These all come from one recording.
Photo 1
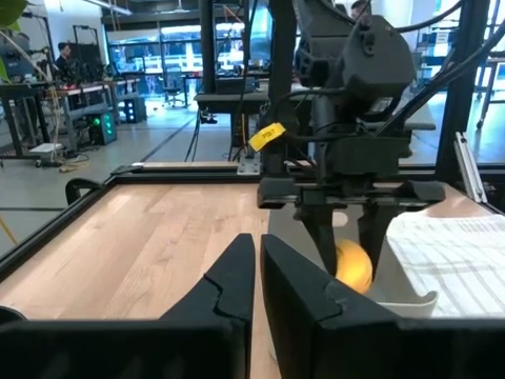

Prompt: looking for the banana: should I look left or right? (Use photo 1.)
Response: right

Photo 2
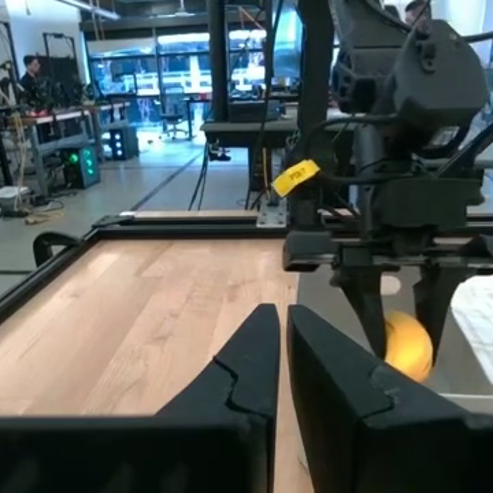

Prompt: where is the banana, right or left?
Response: right

